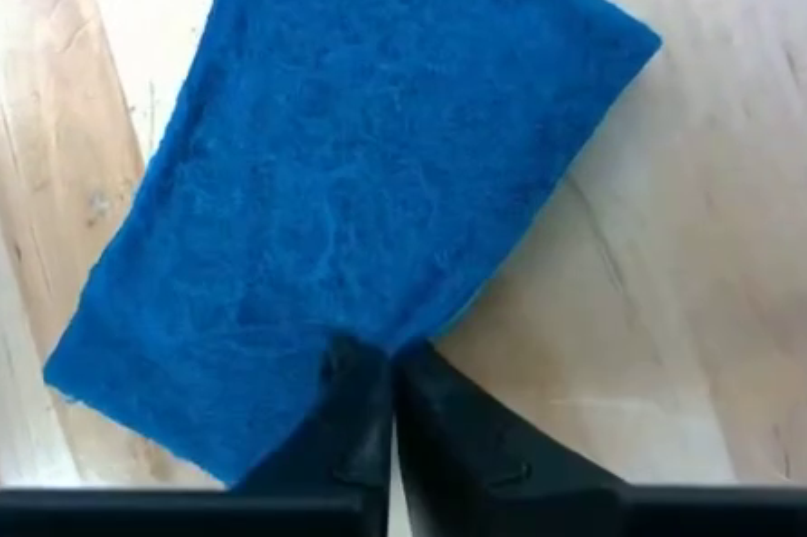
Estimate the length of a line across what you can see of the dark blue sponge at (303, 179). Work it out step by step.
Real size ≈ 6.1 cm
Edges: (174, 108), (486, 280)
Apparent size = √((486 − 174)² + (280 − 108)²) = 356 px
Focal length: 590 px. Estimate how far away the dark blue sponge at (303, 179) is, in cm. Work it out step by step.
Distance = focal length × real size / apparent size = 590 × 6.1 / 356 = 10.1 cm
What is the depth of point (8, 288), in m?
0.133
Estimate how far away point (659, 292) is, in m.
0.091
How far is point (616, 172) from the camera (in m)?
0.091
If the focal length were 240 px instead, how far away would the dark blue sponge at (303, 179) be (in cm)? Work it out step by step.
Distance = focal length × real size / apparent size = 240 × 6.1 / 356 = 4.1 cm
